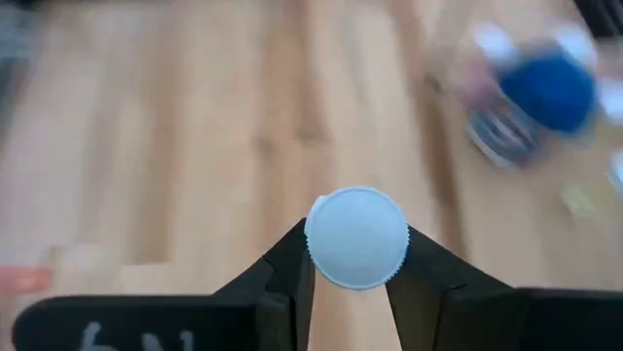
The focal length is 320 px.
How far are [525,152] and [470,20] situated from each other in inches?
10.91

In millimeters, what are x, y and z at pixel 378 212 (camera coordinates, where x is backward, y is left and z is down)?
(-86, -17, 9)

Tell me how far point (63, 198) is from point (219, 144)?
19.5 centimetres

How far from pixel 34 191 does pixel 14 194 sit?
0.025 m

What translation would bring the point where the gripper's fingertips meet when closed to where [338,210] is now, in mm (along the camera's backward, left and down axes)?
(22, 5, -10)

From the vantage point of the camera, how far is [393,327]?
28.7 cm

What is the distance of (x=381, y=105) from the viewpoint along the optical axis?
1.278 ft

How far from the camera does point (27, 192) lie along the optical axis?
379 millimetres

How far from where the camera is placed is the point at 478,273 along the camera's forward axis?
0.066m

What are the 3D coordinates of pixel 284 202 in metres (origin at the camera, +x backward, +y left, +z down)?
(-0.347, 0.035, 0.026)

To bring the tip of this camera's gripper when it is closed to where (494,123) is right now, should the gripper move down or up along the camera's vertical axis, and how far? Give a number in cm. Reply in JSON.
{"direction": "up", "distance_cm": 6.6}

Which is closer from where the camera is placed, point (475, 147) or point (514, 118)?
point (514, 118)

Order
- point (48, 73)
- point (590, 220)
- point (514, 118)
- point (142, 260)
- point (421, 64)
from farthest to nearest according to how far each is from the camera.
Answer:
point (48, 73), point (421, 64), point (142, 260), point (590, 220), point (514, 118)

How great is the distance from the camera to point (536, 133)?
9.12 inches

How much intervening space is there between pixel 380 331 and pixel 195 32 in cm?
47.1

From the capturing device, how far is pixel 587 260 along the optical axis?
0.833 ft

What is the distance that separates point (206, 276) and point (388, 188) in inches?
8.33

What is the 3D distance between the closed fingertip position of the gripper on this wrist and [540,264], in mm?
233

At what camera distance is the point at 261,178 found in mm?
361

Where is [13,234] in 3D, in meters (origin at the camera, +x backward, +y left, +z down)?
(-0.357, 0.347, 0.064)

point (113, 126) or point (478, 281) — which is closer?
point (478, 281)

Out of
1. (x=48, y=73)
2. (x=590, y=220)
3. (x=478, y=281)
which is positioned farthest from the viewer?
(x=48, y=73)

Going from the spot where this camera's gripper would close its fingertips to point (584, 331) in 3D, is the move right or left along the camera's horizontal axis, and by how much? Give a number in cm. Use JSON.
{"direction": "right", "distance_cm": 2.0}

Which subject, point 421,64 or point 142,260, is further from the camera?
point 421,64

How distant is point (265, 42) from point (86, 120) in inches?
10.47

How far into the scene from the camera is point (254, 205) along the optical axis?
1.144ft

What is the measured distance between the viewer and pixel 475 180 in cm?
29.1
